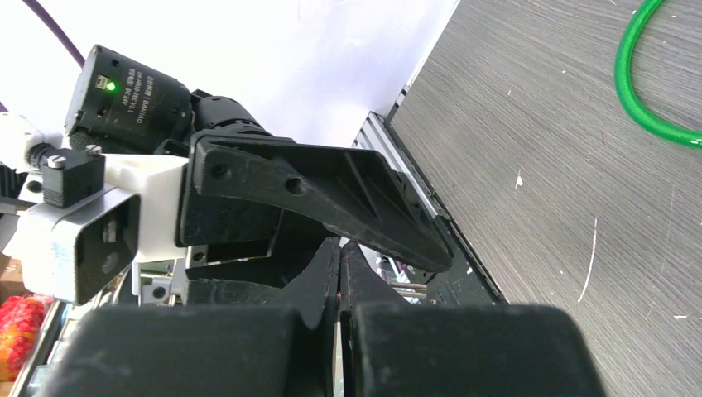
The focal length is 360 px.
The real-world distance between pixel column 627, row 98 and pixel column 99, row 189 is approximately 404 millimeters.
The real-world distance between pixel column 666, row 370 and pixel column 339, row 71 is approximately 632 millimeters.
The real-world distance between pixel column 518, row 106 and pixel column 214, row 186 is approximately 400 millimeters.
